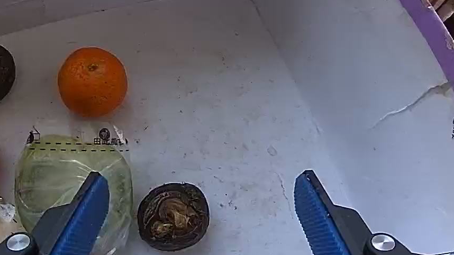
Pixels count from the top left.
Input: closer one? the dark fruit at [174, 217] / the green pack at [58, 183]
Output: The green pack is the nearer one.
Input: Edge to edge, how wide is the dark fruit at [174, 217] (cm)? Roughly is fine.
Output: I'd say 4 cm.
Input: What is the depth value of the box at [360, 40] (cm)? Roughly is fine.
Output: I'd say 17 cm.
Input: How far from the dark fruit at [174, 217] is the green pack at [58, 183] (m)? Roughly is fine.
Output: Straight line: 0.06 m.
